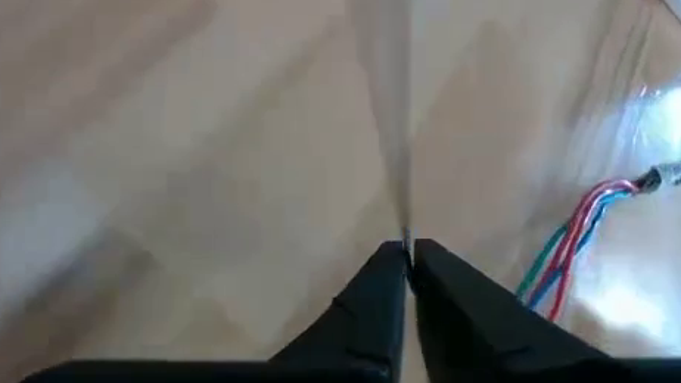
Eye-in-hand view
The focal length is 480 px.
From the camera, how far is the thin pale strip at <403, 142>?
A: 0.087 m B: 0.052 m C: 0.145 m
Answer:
C
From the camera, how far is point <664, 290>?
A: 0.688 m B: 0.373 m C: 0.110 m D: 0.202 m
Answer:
D
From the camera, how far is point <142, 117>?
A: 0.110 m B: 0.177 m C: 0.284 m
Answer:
A
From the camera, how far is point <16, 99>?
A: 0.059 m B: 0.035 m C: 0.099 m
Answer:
C
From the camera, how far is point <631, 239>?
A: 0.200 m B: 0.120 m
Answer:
A
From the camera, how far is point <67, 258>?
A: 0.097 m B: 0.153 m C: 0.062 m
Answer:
A
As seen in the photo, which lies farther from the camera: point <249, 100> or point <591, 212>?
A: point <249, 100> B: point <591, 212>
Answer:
B
